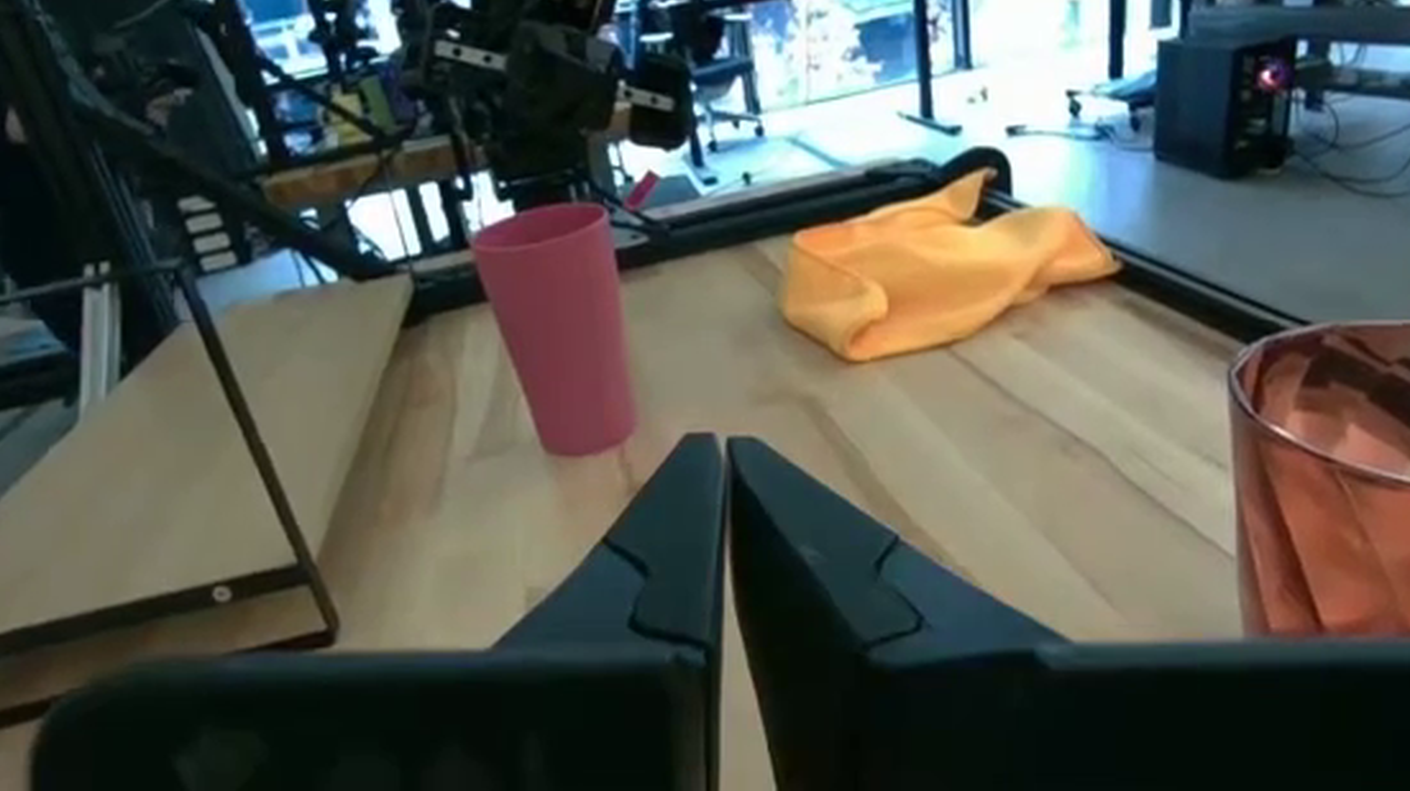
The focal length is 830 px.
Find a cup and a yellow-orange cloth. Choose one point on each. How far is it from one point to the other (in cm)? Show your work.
Cup: at (548, 270), depth: about 43.0 cm
Yellow-orange cloth: at (907, 275), depth: about 56.5 cm
Offset in the image plane: about 22.5 cm
Depth offset = 56.5 - 43.0 = 13.5 cm
Straight-line distance = sqrt(offset in the image plane^2 + depth offset^2) = sqrt(22.5^2 + 13.5^2) = 26.2 cm
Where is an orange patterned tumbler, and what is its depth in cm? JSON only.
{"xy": [1357, 395], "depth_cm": 24.2}
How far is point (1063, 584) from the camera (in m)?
0.324
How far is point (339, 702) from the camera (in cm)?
3.4
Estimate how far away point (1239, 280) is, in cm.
262.3
